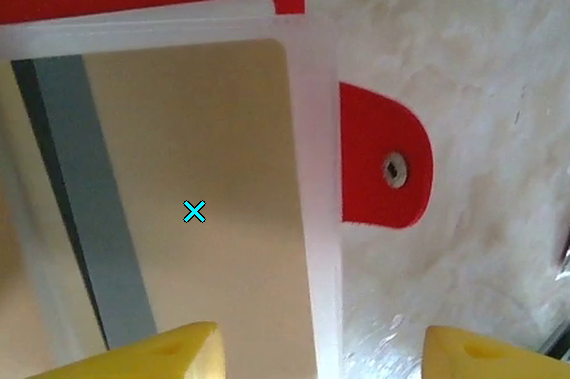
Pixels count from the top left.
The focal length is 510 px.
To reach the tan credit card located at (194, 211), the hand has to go left.
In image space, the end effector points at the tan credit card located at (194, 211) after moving up.
